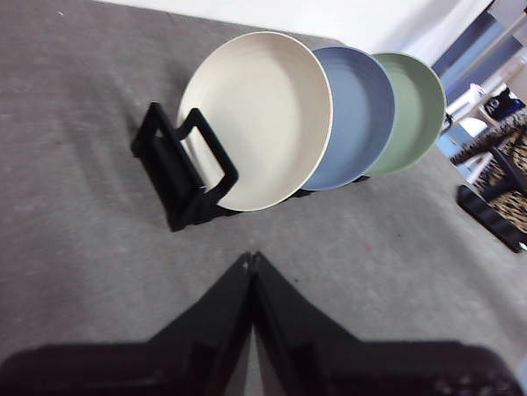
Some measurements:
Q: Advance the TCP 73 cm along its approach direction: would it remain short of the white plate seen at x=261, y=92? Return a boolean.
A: False
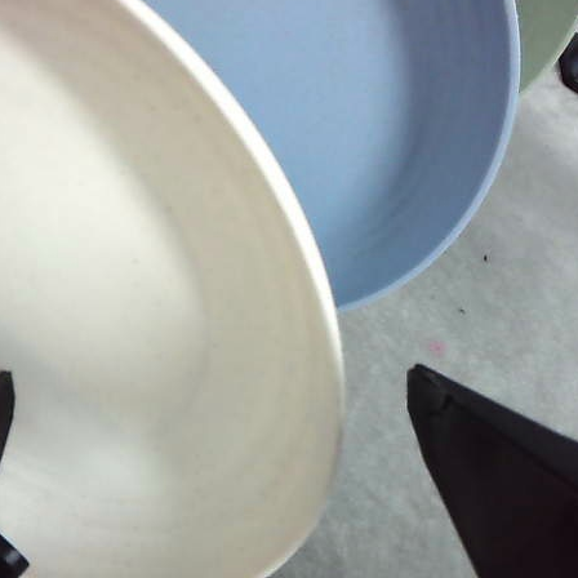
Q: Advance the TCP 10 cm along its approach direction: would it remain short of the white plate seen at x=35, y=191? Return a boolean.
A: False
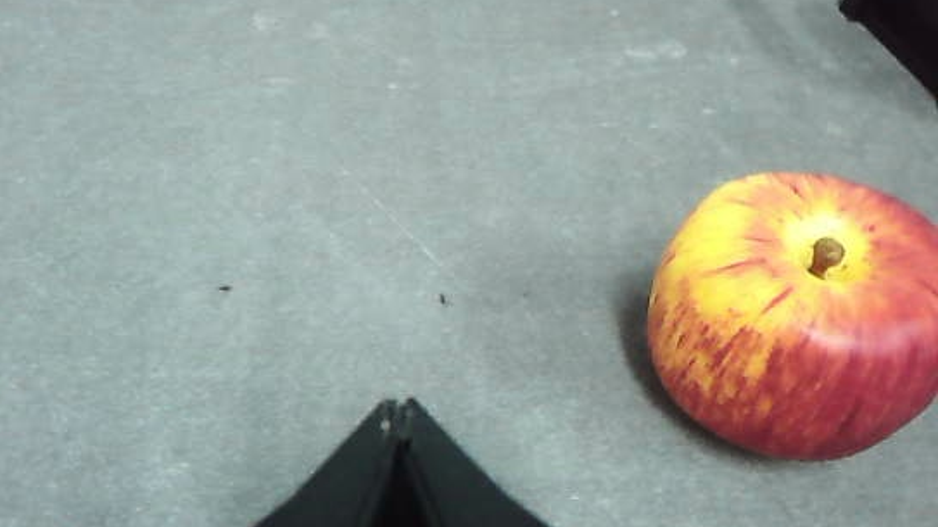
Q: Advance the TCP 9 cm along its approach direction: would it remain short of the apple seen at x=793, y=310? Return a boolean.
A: False
